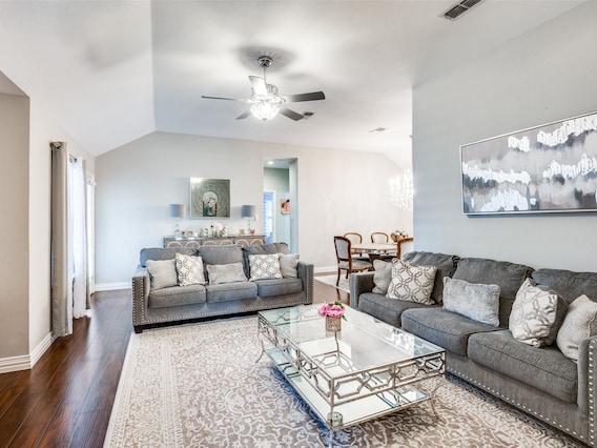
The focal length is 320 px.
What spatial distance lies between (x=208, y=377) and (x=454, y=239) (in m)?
3.00

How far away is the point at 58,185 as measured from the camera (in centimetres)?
326

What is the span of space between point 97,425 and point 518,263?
3632mm

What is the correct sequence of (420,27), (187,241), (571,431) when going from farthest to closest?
(187,241) → (420,27) → (571,431)

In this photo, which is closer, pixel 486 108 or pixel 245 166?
pixel 486 108

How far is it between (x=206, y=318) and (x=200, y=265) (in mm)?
680

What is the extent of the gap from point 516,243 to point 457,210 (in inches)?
28.6

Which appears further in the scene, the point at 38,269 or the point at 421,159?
the point at 421,159

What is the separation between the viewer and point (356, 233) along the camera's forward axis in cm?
780

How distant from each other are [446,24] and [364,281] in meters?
2.66

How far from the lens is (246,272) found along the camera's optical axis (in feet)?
14.7

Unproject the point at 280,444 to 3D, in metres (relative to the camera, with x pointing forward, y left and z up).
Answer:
(1.85, 0.11, -1.28)

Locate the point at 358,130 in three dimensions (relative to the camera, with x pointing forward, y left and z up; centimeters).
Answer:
(632, -118, 183)

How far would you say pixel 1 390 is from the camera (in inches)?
91.5

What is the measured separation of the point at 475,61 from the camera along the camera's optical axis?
3.44 m

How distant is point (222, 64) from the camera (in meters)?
3.47

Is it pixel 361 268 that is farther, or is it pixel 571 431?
pixel 361 268

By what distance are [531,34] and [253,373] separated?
3.86 m

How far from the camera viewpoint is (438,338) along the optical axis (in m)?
2.60

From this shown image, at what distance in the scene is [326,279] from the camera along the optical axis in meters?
6.75

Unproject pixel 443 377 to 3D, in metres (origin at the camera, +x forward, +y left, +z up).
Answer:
(2.30, -1.02, -1.08)

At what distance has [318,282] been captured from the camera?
6386 millimetres

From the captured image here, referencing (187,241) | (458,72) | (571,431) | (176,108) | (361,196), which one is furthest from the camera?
(361,196)
